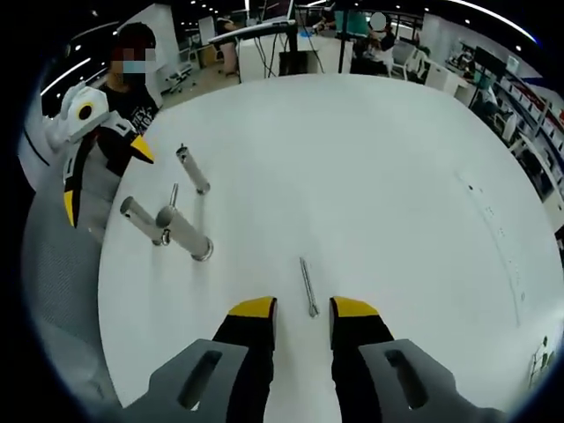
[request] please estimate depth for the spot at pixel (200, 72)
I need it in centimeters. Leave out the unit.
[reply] 322.5
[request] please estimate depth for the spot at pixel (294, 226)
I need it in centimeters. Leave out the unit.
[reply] 17.7
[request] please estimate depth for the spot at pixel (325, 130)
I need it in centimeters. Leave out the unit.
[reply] 26.0
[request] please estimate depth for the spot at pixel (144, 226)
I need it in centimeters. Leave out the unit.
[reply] 13.9
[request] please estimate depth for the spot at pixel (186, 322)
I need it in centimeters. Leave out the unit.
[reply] 12.8
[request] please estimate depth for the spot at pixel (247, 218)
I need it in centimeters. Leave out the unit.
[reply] 18.4
